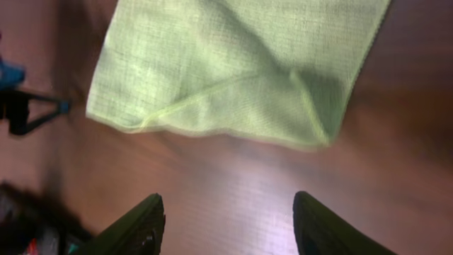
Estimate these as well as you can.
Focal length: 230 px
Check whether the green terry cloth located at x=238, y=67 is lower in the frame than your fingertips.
No.
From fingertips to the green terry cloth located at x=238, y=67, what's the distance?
The gap is 0.140 metres.
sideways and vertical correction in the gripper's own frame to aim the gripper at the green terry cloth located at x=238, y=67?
Move the gripper 0.011 metres to the right and 0.034 metres up.
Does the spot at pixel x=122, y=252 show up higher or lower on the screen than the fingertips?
In the photo, the spot at pixel x=122, y=252 appears lower than the fingertips.
